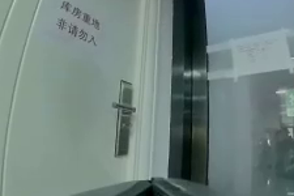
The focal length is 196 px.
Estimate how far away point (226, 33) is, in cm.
118.7
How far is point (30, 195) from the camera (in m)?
0.50
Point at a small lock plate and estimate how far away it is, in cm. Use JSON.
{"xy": [123, 119], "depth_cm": 84.9}
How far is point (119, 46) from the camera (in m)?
0.89
